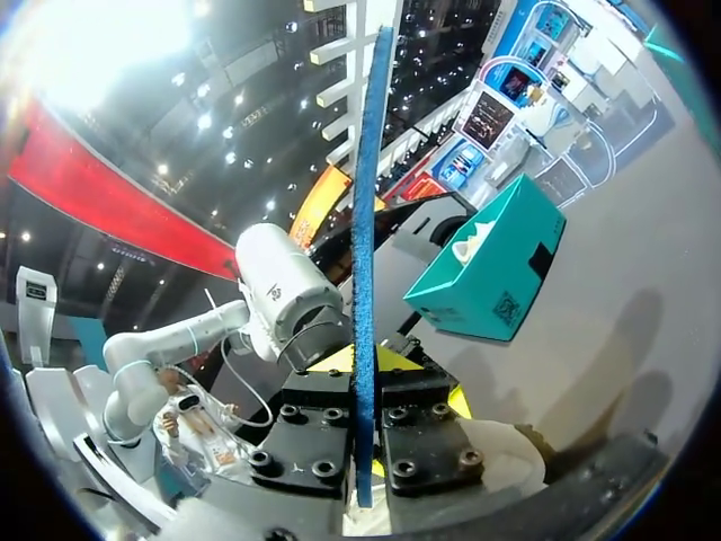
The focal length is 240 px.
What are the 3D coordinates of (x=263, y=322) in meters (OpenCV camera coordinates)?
(-0.129, 0.080, 0.275)

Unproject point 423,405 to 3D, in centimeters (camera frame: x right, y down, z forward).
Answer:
(2.0, 5.1, 7.1)

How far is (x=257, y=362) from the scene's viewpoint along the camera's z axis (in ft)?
7.965

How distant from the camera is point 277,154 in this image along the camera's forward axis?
5.411m

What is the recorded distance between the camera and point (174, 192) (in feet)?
13.223

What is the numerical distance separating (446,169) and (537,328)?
7.382 meters

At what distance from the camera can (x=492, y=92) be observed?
4537 mm

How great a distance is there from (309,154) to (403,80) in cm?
368.2

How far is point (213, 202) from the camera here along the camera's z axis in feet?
16.269

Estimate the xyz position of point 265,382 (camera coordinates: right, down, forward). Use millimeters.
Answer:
(-1169, 1433, 2350)

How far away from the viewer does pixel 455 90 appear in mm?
6396

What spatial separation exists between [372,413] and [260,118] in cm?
597.2

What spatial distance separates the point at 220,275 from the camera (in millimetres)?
5989

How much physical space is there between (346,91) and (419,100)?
9.732 feet

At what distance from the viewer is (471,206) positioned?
291.6 centimetres

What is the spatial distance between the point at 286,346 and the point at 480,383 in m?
0.292

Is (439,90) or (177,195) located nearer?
(177,195)

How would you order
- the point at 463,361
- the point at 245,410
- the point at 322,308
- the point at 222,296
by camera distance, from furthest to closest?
the point at 222,296 > the point at 245,410 > the point at 463,361 > the point at 322,308

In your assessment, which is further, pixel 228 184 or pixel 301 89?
pixel 228 184

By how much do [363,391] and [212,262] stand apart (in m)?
6.989

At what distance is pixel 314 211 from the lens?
254.12 inches

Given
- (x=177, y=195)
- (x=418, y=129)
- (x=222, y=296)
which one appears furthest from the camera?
(x=418, y=129)

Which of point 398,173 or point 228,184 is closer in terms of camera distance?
point 228,184
